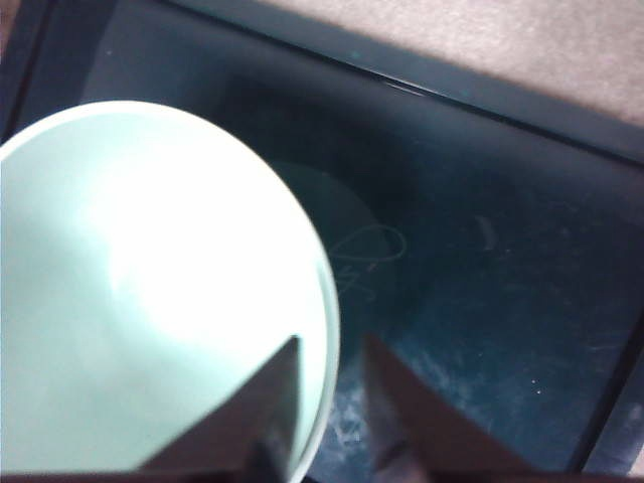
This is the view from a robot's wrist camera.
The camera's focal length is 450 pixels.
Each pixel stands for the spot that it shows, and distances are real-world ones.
Please estimate how far pixel column 481, row 329 lies from pixel column 158, row 322. 11.1 centimetres
Please tell me the depth of pixel column 481, row 329 as seen from the camera. 14.9 centimetres
How far apart are the bowl at column 152, row 303 and pixel column 578, row 334 in real space, point to point? 14.2 centimetres
How far is the bowl at column 152, row 303 from where the picture was taken? 16.1 centimetres
Let me know whether pixel column 267, row 83 is farther from the camera than 20 centimetres. no
Distance between pixel column 524, row 298 and pixel column 267, row 83 please 11.4 centimetres
Work out how far pixel column 159, row 275 is from the camera's viewpoint. 16.0 centimetres
Give me the depth of pixel column 548, row 293. 14.4 centimetres
